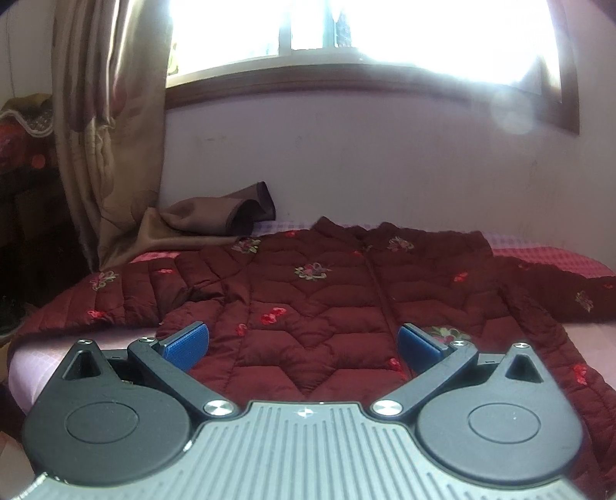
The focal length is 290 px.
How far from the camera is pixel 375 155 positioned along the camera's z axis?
25.79 inches

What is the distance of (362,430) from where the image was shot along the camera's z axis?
5.3 centimetres

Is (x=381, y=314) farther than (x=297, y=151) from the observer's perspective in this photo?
No

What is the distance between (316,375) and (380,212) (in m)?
0.555

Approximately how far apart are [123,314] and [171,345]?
0.880 ft

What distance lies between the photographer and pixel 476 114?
1.829 ft

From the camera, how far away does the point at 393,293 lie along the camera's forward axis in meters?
0.350

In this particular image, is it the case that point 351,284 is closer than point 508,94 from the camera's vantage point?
Yes

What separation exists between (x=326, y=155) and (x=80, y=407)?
0.702 m

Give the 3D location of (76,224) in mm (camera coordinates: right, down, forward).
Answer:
(-707, -109, 671)

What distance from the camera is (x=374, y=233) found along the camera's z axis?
0.552 m

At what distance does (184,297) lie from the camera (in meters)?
0.333

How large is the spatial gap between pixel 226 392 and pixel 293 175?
590 mm

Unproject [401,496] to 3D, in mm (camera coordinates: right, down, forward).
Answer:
(17, 41, 35)

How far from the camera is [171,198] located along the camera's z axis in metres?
0.751

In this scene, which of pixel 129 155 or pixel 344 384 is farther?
pixel 129 155

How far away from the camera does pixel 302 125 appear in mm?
650

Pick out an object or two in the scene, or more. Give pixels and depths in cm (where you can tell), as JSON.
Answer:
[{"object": "dark red quilted jacket", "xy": [327, 303], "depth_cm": 33.2}, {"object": "bright window", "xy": [346, 30]}, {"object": "brown curtain", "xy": [112, 127], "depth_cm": 56.9}]
